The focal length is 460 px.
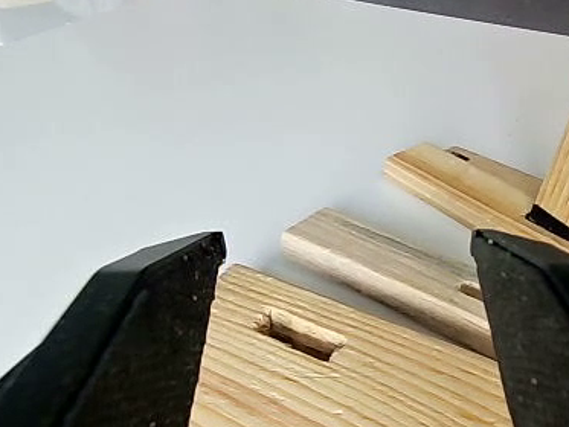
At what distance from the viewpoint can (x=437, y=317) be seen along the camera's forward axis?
0.207 meters

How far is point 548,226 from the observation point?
242 mm

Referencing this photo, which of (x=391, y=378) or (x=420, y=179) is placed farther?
(x=420, y=179)

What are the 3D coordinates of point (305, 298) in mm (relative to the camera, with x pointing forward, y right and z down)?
(212, 10, 39)

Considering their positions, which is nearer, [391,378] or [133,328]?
[133,328]

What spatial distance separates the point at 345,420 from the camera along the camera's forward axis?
0.543ft

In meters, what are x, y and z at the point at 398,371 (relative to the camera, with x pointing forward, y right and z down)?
(0.180, 0.045, 0.063)

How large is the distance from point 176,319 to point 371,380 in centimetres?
12.1

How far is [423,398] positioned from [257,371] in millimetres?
65

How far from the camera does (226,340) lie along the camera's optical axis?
0.642 feet

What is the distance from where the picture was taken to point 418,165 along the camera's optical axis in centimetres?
29.8

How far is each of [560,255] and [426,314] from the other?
146 mm

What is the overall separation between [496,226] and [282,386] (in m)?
0.155

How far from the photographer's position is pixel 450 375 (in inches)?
6.93

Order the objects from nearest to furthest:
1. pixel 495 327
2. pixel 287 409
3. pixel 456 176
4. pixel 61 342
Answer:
pixel 61 342 < pixel 495 327 < pixel 287 409 < pixel 456 176

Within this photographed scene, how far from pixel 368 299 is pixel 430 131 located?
0.187m

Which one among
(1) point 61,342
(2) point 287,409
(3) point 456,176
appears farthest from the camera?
(3) point 456,176

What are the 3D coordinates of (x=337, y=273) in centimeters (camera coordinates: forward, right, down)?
(23.4, 2.8, 3.1)

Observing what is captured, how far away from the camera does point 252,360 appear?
18.7cm

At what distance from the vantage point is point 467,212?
0.267 meters

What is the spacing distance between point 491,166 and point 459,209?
4.7 cm

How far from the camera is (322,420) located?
16.6cm
